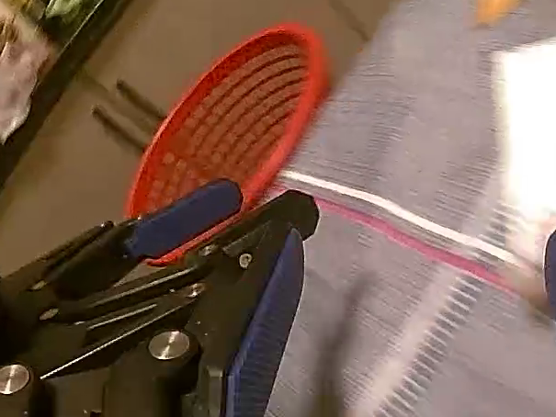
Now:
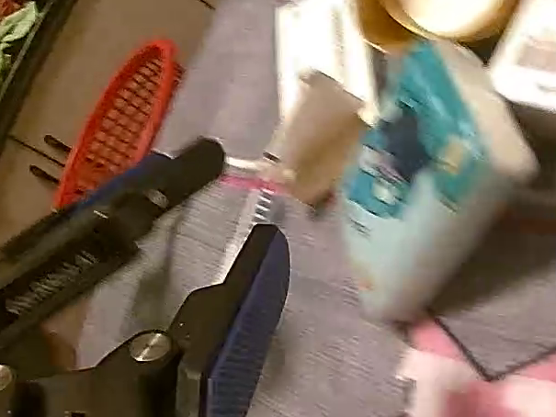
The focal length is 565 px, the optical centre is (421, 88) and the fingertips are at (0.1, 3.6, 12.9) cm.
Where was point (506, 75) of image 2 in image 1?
out of view
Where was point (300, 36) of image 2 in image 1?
[534, 96]
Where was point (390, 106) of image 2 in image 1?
out of view
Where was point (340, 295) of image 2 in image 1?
out of view
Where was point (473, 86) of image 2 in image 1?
out of view
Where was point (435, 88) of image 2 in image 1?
out of view
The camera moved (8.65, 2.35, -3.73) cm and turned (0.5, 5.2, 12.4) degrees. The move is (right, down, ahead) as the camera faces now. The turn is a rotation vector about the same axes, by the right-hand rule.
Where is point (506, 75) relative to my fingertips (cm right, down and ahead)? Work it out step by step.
Match in image 1: out of view, so can't triangulate
Depth by eye ≈ 15.9 cm
Right of the camera = (x − centre x) × depth / focal length = (506 − 421) × 15.9 / 565 = 2.4 cm
Down from the camera = (y − centre y) × depth / focal length = (75 − 88) × 15.9 / 565 = -0.4 cm
From the fingertips = (right, down, depth) − fingertips = (2.4, -0.4, 15.9) − (0.1, 3.6, 12.9) = (2.3, -4.0, 3.0) cm
Would the fingertips close on that exact spot? no
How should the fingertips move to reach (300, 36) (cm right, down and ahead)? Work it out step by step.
Match in image 1: (534, 96)
Lens distortion: small
Without the rotation = (534, 96) rotated by (-0.5, -5.2, -12.4) degrees = (481, 82)
Disparity in x = 481 − 300 = 181 px
Pixels from centre = 481 − 421 = 60 px
Depth = (focal length × move right − pixels from centre × move ahead) / disparity = (565 × 8.65 − 60 × (-3.73)) / 181 = (4887.25 − (-223.8)) / 181 = 5111.05 / 181 = 28.2 cm
Right of the camera = (x − centre x) × depth / focal length = (300 − 421) × 28.2 / 565 = -6.0 cm
Down from the camera = (y − centre y) × depth / focal length = (36 − 88) × 28.2 / 565 = -2.6 cm
From the fingertips = (right, down, depth) − fingertips = (-6.0, -2.6, 28.2) − (0.1, 3.6, 12.9) = (-6.1, -6.2, 15.3) cm
Would the fingertips close on that exact spot? no
